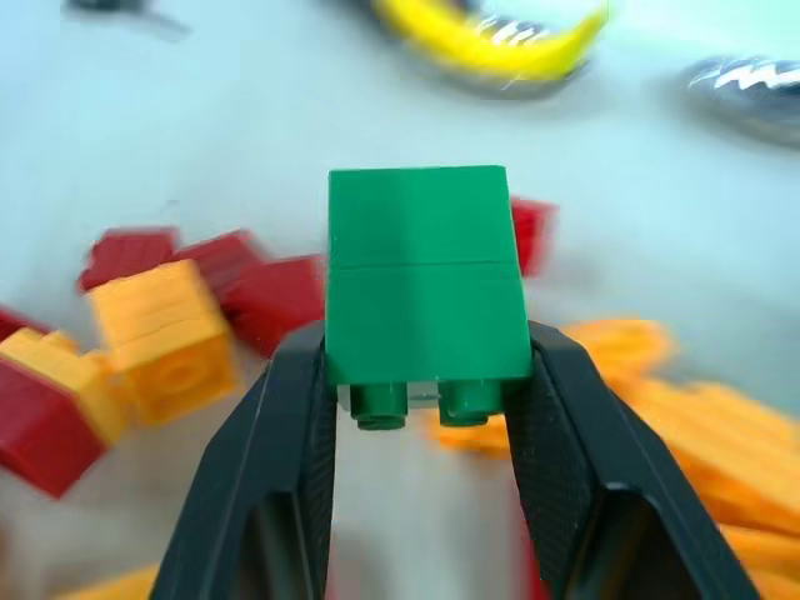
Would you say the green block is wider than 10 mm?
yes
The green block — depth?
Looks like 85 mm.
